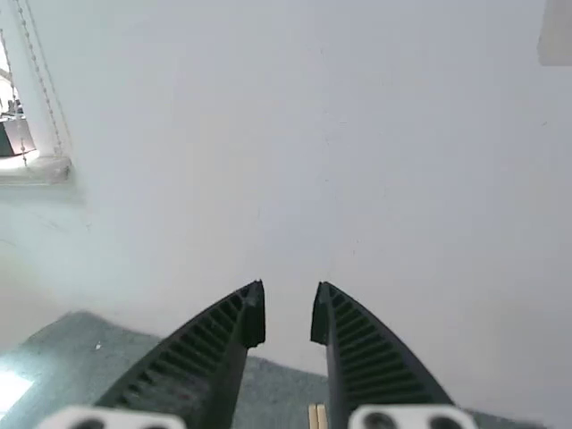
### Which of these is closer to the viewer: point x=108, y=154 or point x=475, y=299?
Point x=475, y=299.

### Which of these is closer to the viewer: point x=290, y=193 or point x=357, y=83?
Point x=357, y=83.

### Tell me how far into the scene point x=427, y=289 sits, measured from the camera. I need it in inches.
14.9 inches.

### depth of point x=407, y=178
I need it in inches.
13.4 inches.

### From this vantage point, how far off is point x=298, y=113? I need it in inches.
14.0 inches.

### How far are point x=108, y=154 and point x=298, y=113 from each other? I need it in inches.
9.5 inches.

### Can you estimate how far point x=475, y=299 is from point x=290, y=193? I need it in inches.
7.7 inches.

